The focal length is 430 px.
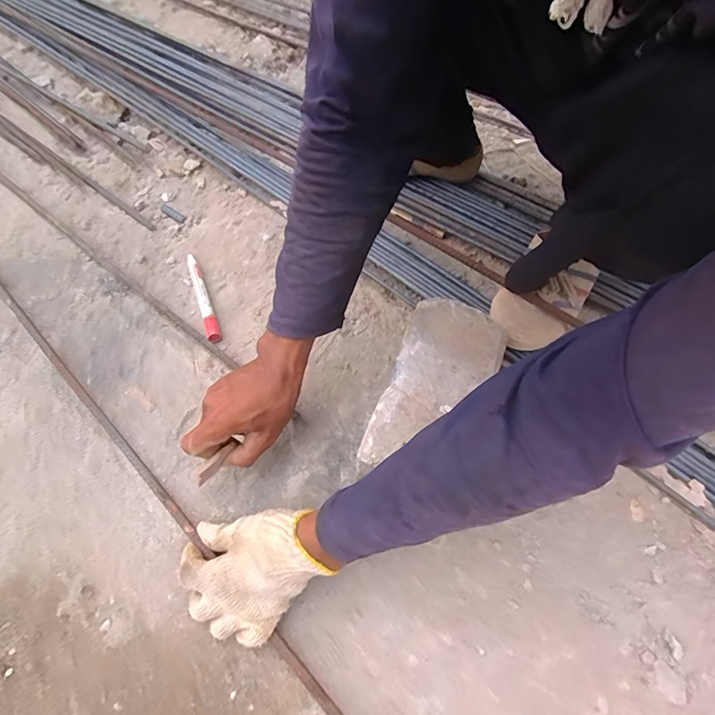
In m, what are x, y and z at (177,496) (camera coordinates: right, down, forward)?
(-0.195, 0.150, 0.461)

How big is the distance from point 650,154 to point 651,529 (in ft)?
1.286

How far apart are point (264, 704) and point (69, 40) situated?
118.7cm

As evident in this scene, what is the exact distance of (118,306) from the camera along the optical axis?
0.585 metres

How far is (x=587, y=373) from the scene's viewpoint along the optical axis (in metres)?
0.229

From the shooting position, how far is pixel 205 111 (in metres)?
0.811

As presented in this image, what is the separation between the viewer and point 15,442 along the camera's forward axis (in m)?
0.484

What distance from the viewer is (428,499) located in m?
0.298

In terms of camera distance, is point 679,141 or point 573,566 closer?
point 679,141

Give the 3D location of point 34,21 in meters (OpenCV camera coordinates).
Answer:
(-0.694, -0.720, 0.916)

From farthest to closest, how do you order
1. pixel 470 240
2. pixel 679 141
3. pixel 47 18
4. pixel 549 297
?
1. pixel 47 18
2. pixel 470 240
3. pixel 549 297
4. pixel 679 141

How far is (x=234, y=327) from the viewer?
0.572 m

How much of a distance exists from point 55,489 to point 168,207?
17.84 inches

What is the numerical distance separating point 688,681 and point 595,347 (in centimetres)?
36.8

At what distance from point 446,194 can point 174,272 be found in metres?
0.431

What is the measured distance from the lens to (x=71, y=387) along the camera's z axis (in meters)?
0.500

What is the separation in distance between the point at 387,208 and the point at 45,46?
94.0 centimetres

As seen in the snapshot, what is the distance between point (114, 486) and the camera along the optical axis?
46.3 centimetres

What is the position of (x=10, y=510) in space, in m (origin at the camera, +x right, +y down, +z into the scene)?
(-0.365, 0.161, 0.449)

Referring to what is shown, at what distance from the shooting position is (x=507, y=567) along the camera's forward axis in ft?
1.381

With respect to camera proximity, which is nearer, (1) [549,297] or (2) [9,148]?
(1) [549,297]

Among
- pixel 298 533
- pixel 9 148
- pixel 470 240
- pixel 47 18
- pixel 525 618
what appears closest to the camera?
pixel 298 533

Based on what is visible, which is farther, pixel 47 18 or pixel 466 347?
pixel 47 18
